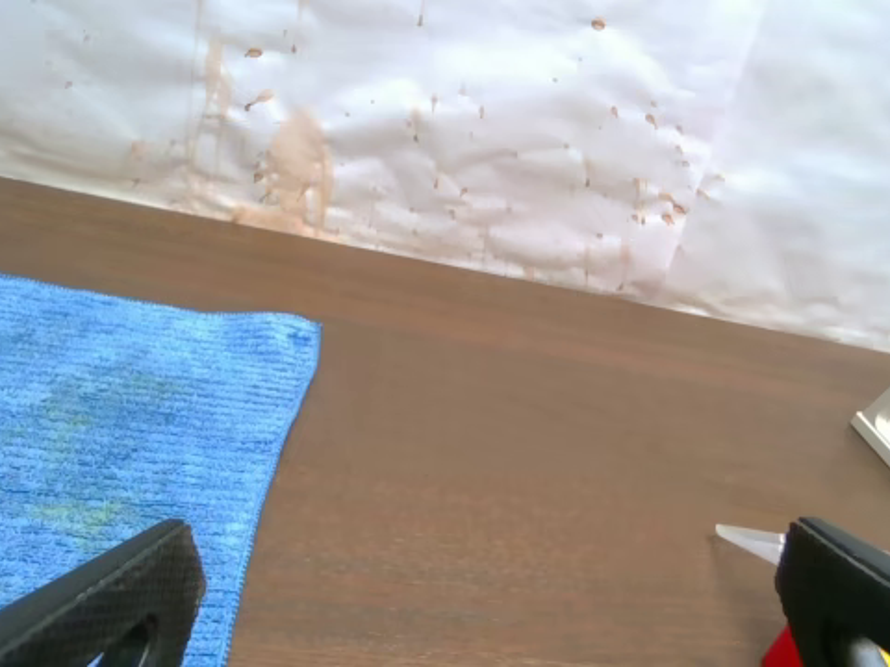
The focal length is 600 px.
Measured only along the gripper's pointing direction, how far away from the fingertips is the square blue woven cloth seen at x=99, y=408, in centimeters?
roughly 19.9 cm

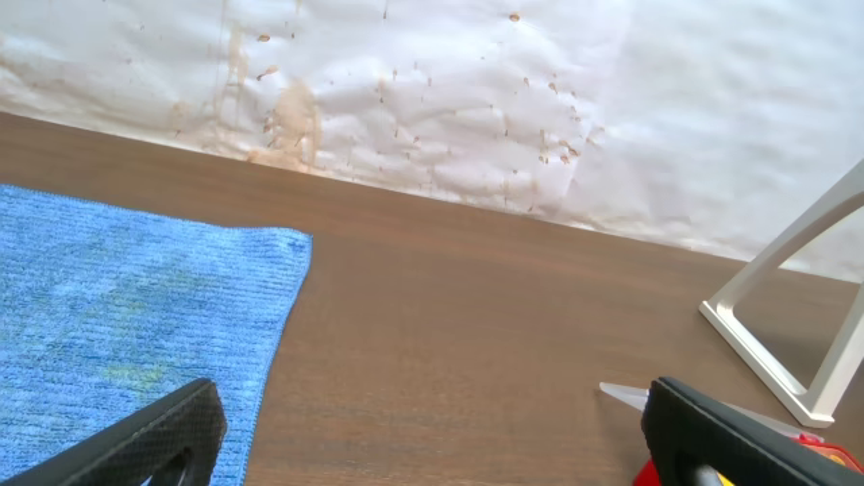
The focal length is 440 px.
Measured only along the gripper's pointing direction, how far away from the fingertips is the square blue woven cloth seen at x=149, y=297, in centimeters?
roughly 19.8 cm

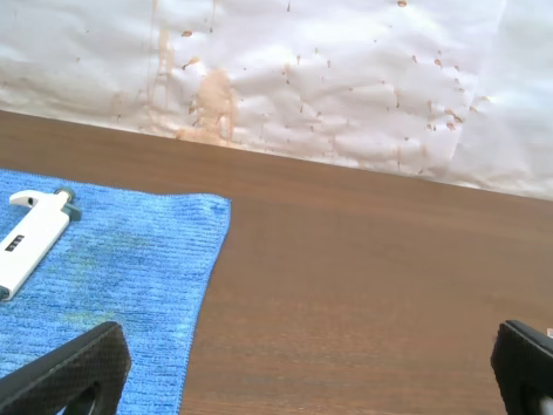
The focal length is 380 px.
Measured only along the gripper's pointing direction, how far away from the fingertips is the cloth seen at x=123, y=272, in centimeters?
roughly 19.4 cm

